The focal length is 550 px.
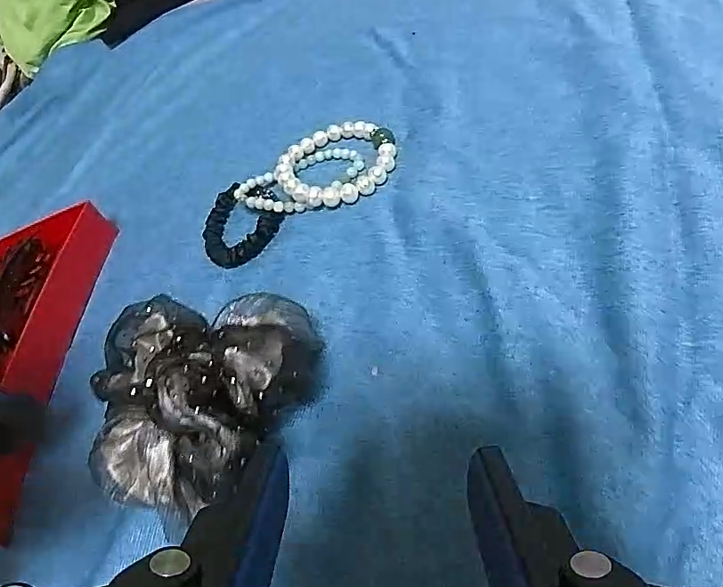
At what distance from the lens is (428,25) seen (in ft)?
1.156

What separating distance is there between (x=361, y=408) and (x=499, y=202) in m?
0.107

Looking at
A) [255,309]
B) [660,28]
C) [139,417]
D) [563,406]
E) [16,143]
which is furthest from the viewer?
[16,143]

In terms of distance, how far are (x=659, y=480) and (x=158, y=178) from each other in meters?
0.374

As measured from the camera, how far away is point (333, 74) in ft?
1.199

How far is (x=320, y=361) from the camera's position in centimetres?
22.3

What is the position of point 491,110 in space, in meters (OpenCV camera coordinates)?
(0.067, -0.096, 0.270)

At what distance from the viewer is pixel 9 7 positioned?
0.686 metres

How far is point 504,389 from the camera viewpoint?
0.181 metres

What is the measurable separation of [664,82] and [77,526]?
1.193 ft

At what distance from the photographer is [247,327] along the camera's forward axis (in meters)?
0.202

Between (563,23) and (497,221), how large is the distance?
0.164 metres

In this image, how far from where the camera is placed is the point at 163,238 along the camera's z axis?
33.4 cm

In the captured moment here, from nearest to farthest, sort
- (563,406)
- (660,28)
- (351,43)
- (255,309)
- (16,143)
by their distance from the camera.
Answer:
(563,406) → (255,309) → (660,28) → (351,43) → (16,143)

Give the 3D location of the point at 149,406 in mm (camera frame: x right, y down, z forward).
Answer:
(-77, 40, 185)

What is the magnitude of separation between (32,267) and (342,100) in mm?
256

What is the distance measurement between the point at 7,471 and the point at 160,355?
6.33 inches

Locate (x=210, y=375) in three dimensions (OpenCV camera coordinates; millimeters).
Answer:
(-53, 28, 184)

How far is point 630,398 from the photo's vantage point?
0.158 m

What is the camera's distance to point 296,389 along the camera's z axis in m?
0.206

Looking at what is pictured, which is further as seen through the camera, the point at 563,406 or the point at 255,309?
the point at 255,309

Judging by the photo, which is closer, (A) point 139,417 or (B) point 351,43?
(A) point 139,417

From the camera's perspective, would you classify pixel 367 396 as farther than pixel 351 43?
No
